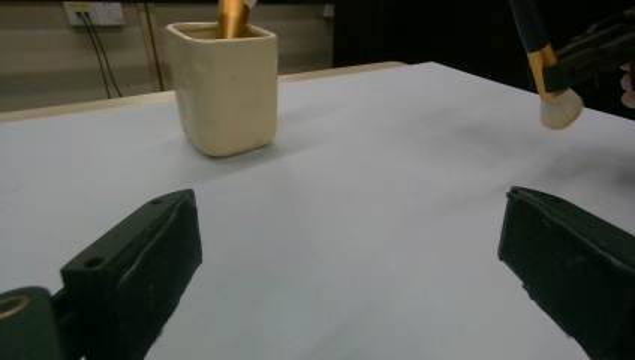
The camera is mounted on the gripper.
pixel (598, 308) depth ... 63 mm.
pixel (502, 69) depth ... 1053 mm.
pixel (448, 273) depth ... 215 mm.
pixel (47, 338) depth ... 47 mm.
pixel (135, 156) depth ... 306 mm.
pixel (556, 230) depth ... 72 mm.
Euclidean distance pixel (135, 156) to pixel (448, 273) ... 288 mm.
